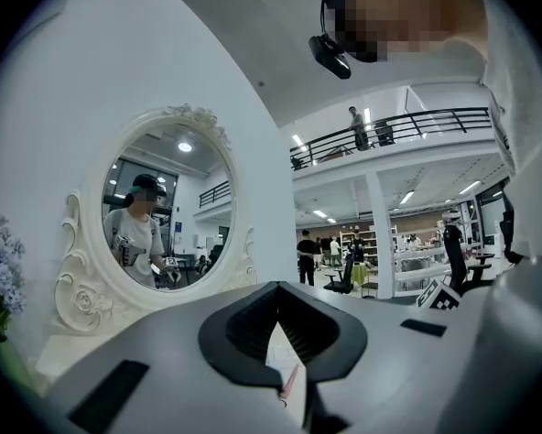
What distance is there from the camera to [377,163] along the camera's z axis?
7.140 feet

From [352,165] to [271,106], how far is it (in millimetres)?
2979

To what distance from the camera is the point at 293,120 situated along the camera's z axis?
3.698 metres

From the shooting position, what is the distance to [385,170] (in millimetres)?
2137

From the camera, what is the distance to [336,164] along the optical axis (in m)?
2.575

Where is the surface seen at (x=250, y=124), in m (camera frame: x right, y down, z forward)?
(-0.126, -0.546, 0.722)

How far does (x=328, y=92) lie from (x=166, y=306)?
16.168ft

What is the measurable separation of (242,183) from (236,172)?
0.053 m

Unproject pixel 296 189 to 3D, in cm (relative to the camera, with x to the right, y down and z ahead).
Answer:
(56.9, -63.3, 304.7)

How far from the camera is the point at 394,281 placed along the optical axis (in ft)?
5.865

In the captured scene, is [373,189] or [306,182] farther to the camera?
[306,182]

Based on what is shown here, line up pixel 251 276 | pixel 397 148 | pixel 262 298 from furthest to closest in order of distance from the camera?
pixel 397 148 > pixel 251 276 > pixel 262 298

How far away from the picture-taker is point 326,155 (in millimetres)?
2885

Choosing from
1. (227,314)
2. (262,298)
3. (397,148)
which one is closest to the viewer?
(227,314)

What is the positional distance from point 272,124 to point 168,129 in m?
0.893

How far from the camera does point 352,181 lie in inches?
104.97

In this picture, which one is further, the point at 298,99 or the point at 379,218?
the point at 298,99

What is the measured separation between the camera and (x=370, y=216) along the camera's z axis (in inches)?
187.22

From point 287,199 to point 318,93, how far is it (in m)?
4.043

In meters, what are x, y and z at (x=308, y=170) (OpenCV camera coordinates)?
(0.827, -1.010, 2.850)

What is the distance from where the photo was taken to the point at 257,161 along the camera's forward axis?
734 millimetres

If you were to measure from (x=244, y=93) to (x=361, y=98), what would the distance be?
4.296 metres

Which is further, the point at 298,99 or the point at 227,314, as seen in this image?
the point at 298,99
